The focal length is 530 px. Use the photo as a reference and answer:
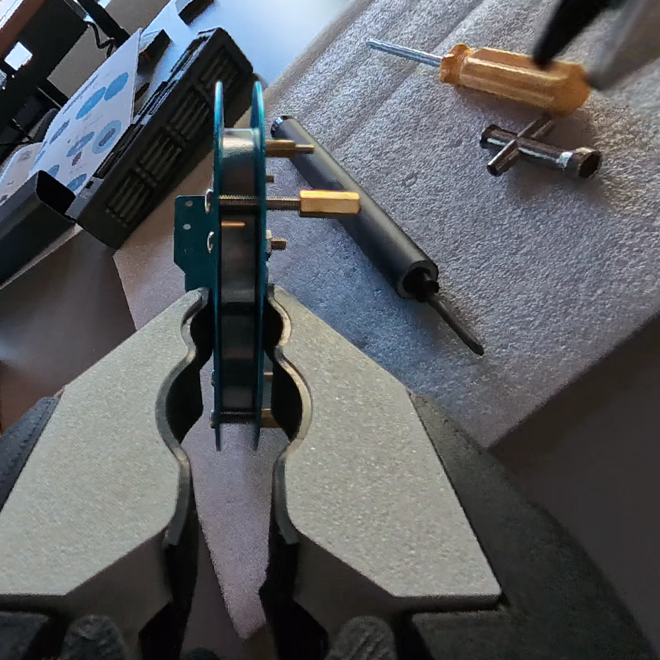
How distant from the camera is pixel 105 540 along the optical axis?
6.6cm

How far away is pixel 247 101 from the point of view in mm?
376

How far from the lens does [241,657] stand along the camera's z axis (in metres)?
0.170

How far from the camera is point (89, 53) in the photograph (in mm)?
2879

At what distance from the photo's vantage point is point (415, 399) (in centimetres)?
9.8

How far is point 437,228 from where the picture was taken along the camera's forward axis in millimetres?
218

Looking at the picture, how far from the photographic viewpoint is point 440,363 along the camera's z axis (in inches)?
7.35
